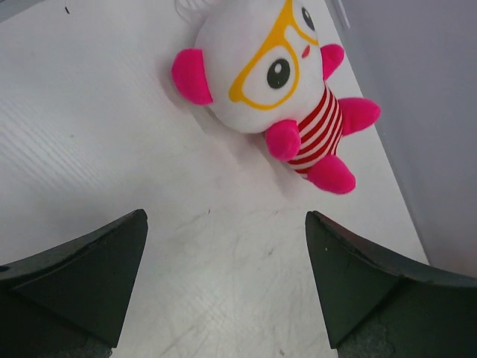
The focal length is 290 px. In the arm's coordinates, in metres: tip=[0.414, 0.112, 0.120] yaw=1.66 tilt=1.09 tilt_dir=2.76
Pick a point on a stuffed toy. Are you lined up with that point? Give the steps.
Stuffed toy: at (257, 66)
Going straight down, the gripper lands at: (143, 206)
Error right in the image ~ 0.051 m
Error up in the image ~ 0.101 m
Image right, in the arm's axes = (cos(yaw), sin(yaw)) = (cos(1.66), sin(1.66)) = (-0.089, 0.996)
Image up, in the arm's axes = (-sin(yaw), cos(yaw)) = (-0.996, -0.089)
Move = error right * image right + error up * image up = 0.051 * (-0.089, 0.996) + 0.101 * (-0.996, -0.089) = (-0.105, 0.042) m
Target = tip + move = (0.414, 0.112) + (-0.105, 0.042) = (0.309, 0.154) m
Length of the move = sqrt((-0.105)**2 + 0.042**2) = 0.113 m
Lined up (within 0.02 m)? 0.113 >= 0.02, so no
